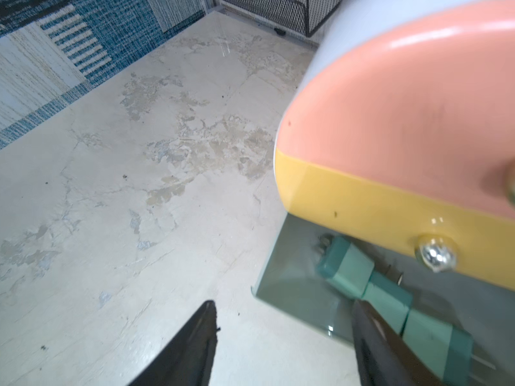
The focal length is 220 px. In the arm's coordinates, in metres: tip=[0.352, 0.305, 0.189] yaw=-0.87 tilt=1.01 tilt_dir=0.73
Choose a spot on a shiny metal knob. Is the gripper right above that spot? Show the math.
Shiny metal knob: pixel (435, 248)
Where the gripper would land: (293, 326)
Error right in the picture ~ 0.090 m
Error up in the picture ~ 0.035 m
Picture right, in the arm's axes = (cos(yaw), sin(yaw)) = (cos(-0.87), sin(-0.87)) = (0.645, -0.764)
Picture up, in the arm's axes = (-sin(yaw), cos(yaw)) = (0.764, 0.645)
Move = error right * picture right + error up * picture up = 0.090 * (0.645, -0.764) + 0.035 * (0.764, 0.645) = (0.085, -0.046) m
Target = tip + move = (0.352, 0.305) + (0.085, -0.046) = (0.437, 0.259) m
Distance to move = sqrt(0.085**2 + (-0.046)**2) = 0.097 m
Lined up (within 0.02 m)? 0.097 >= 0.02, so no
